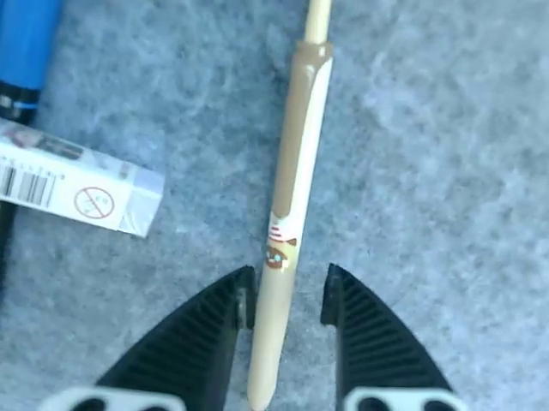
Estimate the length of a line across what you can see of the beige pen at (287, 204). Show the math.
Actual size ≈ 1.1 cm
Endpoints: (272, 202), (307, 207)
Size in the image = √((307 − 272)² + (207 − 202)²) = 35 px
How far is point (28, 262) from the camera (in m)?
0.14
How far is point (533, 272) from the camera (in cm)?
13.2
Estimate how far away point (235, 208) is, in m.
0.12
